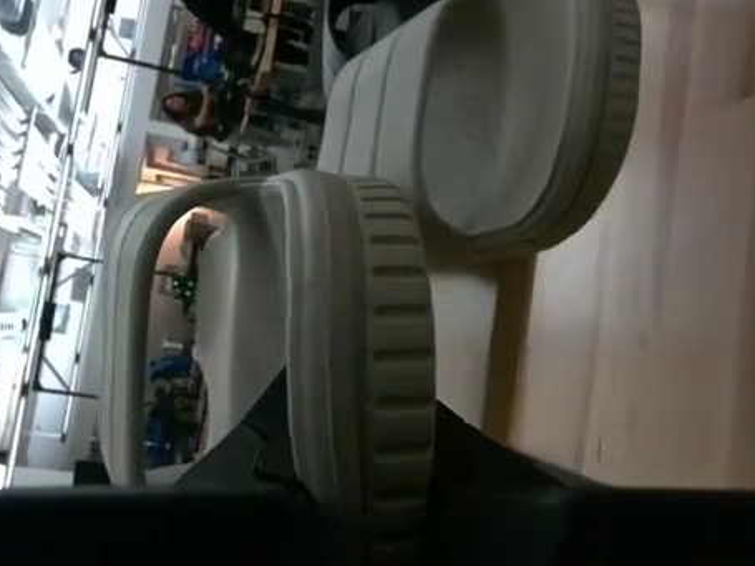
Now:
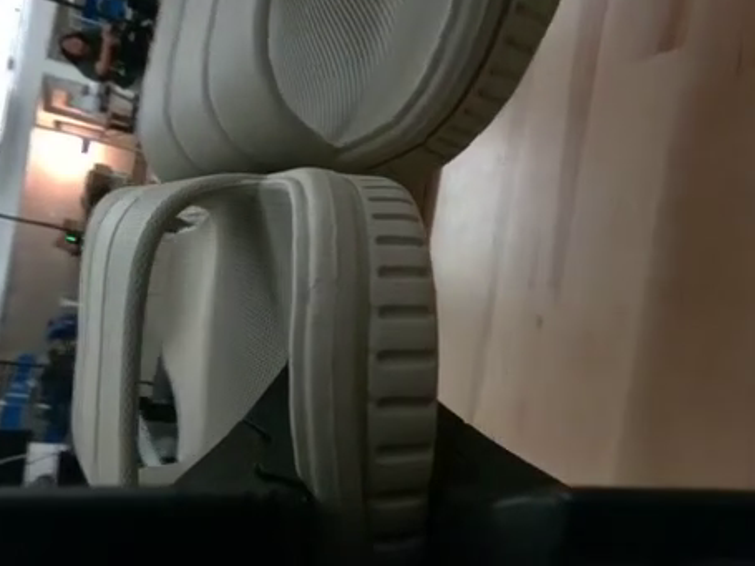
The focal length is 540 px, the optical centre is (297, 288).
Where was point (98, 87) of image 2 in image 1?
[197, 141]
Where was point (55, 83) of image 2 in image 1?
[157, 141]
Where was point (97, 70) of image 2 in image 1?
[196, 123]
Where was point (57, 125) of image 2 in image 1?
[159, 179]
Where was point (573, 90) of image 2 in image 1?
[663, 133]
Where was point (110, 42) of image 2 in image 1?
[209, 98]
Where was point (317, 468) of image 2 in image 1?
on the gripper
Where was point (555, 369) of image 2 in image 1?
[661, 382]
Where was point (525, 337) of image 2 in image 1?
[631, 355]
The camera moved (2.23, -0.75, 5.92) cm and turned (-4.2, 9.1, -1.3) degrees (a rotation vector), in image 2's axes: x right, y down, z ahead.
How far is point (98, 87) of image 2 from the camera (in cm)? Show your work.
Match in image 1: (197, 141)
Lens distortion: small
Corrected for the turn = (197, 141) rotated by (4.2, -9.1, 1.3) degrees = (105, 87)
Disparity in x = 105 - 98 = 7 px, too small to triangulate
Estimated depth: about 354.2 cm
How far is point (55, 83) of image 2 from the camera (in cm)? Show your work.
Match in image 1: (157, 141)
Lens distortion: small
Corrected for the turn = (157, 141) rotated by (4.2, -9.1, 1.3) degrees = (60, 83)
Disparity in x = 60 - 55 = 5 px, too small to triangulate
Estimated depth: about 348.6 cm
